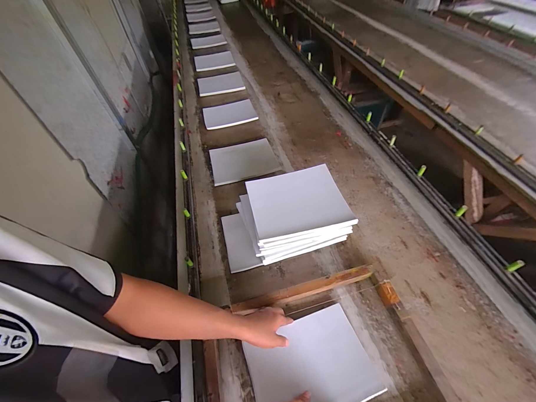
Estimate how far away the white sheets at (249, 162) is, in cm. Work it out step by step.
Edges: (212, 170), (276, 156)
Physical size ≈ 28.5 cm
Size in pixels = sqrt((276 - 212)^2 + (170 - 156)^2) = 66 px
Focal length ≈ 240 px
Depth = focal length * physical size / size in pixels = 240 * 28.5 / 66 = 103.6 cm
